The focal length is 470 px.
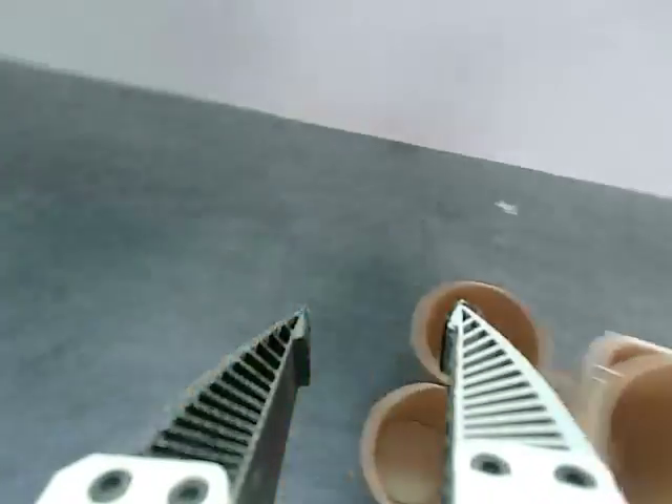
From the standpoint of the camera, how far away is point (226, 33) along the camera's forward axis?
379 millimetres

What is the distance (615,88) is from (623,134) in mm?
53

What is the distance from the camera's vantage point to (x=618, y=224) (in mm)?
415

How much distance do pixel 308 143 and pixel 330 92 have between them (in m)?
0.049

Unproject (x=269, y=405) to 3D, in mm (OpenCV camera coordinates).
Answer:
(-14, 31, 97)

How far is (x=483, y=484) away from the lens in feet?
0.232

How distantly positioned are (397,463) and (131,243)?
0.259 metres

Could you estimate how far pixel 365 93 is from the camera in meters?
0.406

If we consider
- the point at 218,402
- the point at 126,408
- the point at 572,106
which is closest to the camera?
the point at 218,402

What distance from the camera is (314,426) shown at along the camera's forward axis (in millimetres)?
326

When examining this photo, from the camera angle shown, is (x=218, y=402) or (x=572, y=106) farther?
(x=572, y=106)

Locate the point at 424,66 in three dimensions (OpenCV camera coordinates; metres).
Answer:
(0.069, -0.145, 0.370)

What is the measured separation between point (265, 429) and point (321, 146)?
0.366m

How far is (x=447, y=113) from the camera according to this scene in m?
0.408

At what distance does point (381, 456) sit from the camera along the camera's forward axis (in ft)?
1.044

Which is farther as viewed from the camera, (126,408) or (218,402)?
(126,408)

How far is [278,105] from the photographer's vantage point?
1.439ft

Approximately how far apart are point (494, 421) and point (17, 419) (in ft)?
1.130

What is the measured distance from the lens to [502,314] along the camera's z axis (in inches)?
11.84

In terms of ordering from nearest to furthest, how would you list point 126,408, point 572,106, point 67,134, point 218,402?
point 218,402 < point 126,408 < point 572,106 < point 67,134

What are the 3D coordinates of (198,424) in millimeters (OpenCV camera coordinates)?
(-25, 32, 88)

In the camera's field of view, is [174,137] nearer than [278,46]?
No

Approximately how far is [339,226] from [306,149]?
85mm
